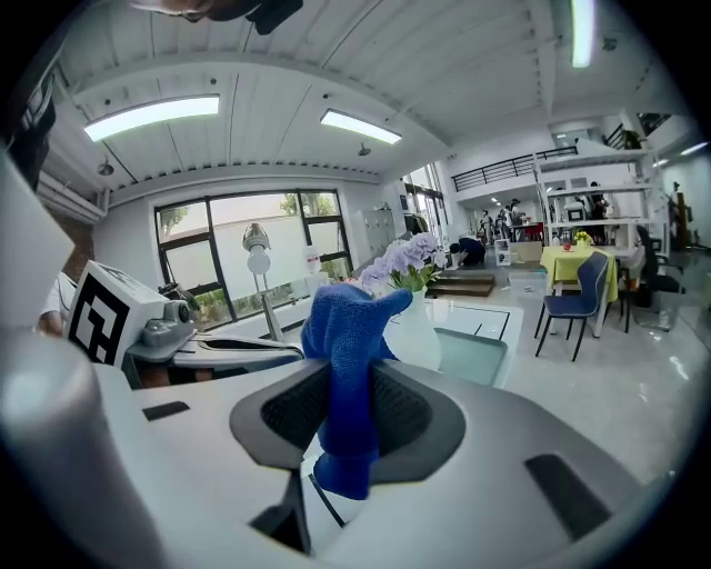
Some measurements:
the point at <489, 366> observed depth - 0.30m
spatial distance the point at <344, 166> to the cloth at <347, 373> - 3.90m
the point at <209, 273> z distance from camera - 2.28m
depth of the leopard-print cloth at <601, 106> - not in this picture
